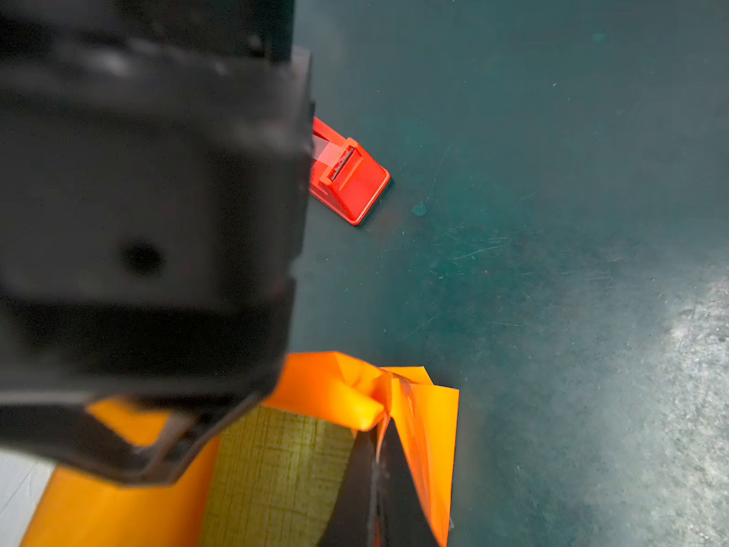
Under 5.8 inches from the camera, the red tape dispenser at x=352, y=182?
no
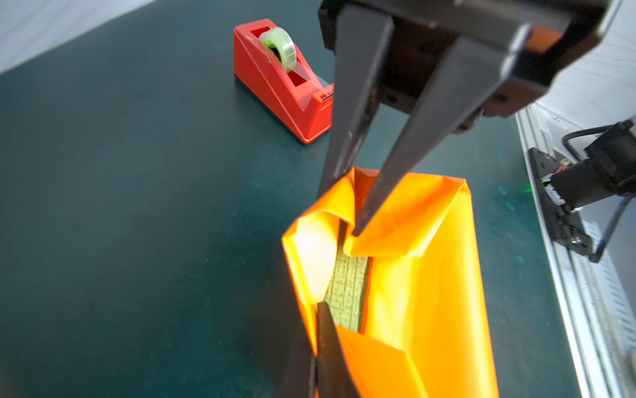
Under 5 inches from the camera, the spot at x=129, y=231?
no
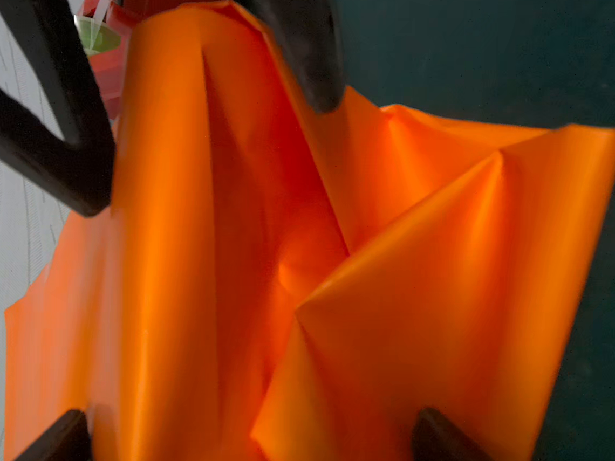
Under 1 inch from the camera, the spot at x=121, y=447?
no
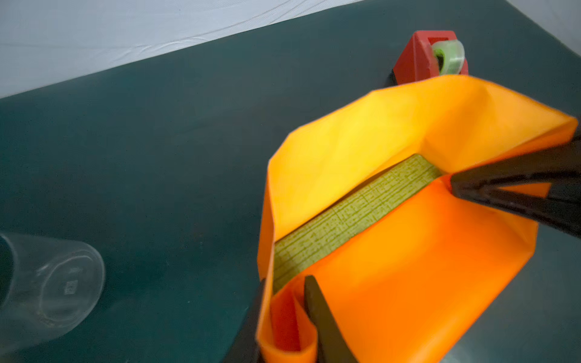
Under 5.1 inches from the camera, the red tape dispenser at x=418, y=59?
no
